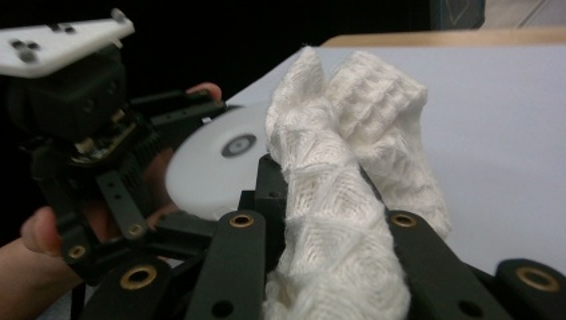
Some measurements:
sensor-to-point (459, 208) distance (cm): 21.0
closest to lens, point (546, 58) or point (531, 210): point (531, 210)
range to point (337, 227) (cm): 6.5
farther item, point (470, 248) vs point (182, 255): point (470, 248)
